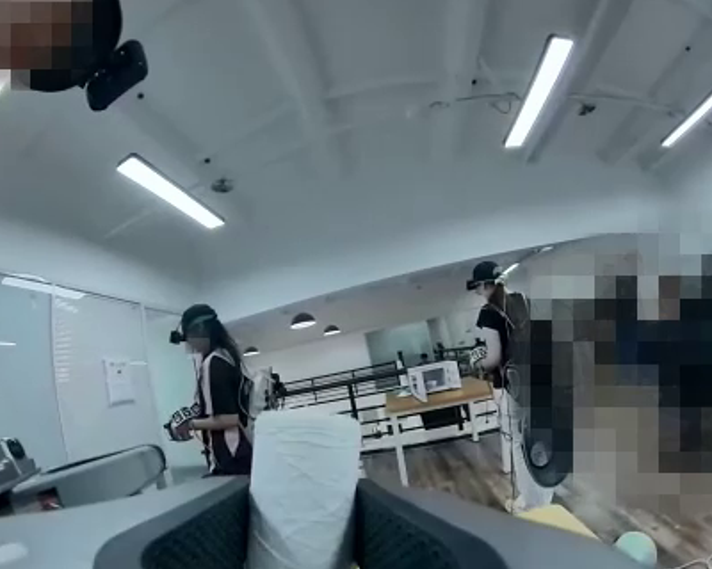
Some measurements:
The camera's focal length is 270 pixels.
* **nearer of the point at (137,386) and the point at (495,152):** The point at (137,386).
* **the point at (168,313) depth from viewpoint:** 2.9 m.
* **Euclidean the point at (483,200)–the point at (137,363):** 4.4 m.
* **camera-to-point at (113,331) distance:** 2.0 m.
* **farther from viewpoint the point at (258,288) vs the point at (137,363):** The point at (258,288).
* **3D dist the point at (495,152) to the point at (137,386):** 5.0 m.
